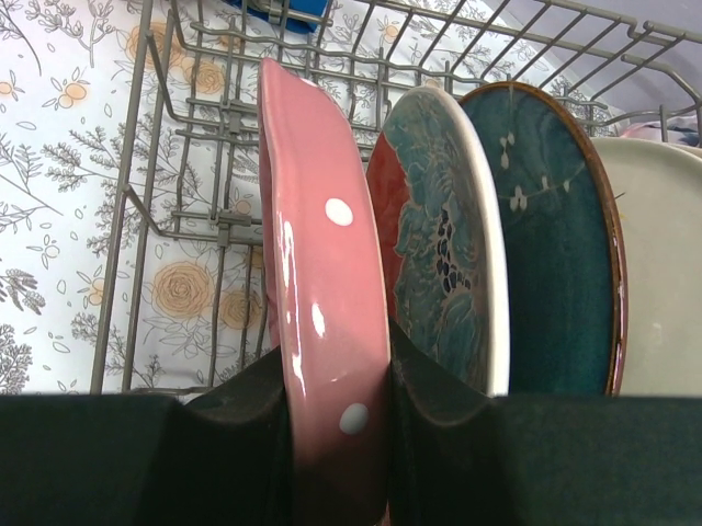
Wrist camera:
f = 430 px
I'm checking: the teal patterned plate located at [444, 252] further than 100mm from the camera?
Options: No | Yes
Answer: Yes
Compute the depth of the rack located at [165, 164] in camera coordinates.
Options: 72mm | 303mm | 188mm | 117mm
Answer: 303mm
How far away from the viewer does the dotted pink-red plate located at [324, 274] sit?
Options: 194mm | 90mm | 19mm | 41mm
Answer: 90mm
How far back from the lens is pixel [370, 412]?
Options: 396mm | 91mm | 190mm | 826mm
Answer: 91mm
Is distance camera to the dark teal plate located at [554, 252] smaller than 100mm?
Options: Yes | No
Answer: No
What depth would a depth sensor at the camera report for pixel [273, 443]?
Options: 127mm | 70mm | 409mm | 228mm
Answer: 70mm
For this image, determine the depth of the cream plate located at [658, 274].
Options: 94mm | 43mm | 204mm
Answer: 204mm
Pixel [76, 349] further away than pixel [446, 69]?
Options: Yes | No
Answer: No
